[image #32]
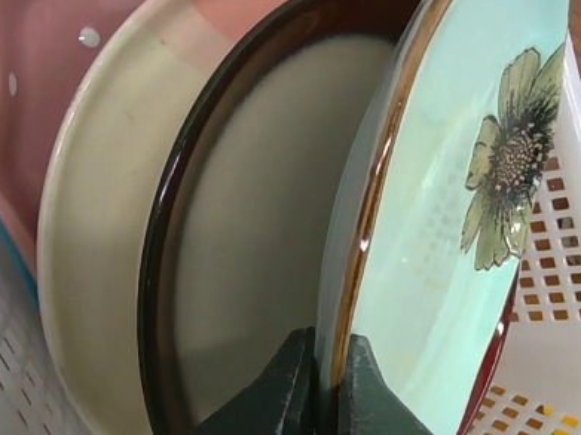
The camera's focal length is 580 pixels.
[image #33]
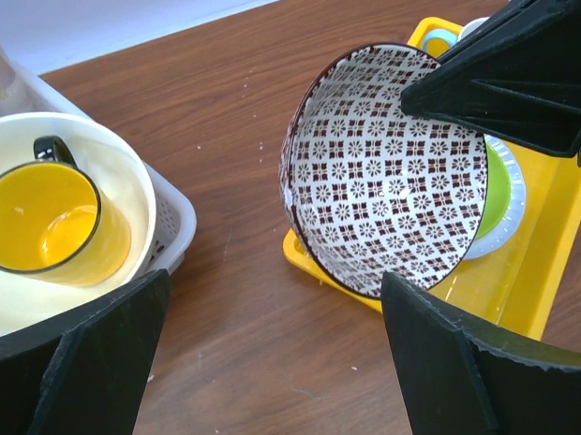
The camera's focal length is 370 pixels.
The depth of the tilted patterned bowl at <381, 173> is 9 inches.
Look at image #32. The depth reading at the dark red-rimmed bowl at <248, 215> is 7 inches.
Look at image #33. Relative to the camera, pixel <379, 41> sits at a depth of 21 inches.
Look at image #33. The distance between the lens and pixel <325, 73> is 6 inches.
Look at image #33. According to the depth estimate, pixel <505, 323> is 14 inches from the camera.
